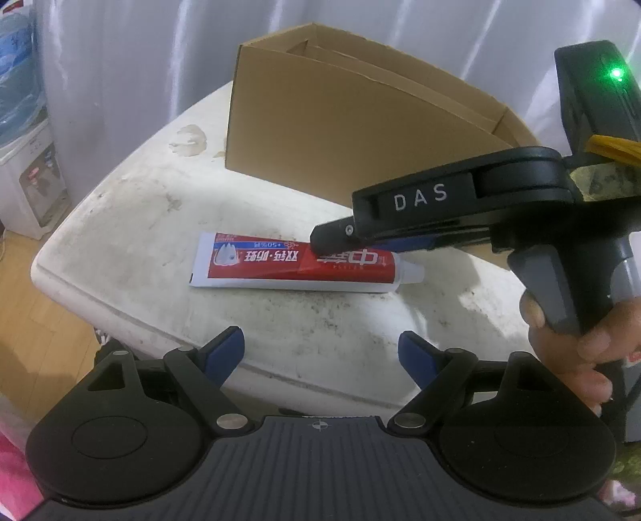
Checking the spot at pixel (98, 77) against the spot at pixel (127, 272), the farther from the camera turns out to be the spot at pixel (98, 77).
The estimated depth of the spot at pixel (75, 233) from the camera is 166 millimeters.
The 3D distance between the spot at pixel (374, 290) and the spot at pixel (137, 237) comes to 167 millimeters.
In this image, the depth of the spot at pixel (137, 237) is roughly 181 millimeters.
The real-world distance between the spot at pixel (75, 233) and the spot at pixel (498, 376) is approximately 261 millimeters.
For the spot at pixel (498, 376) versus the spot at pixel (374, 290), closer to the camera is the spot at pixel (498, 376).
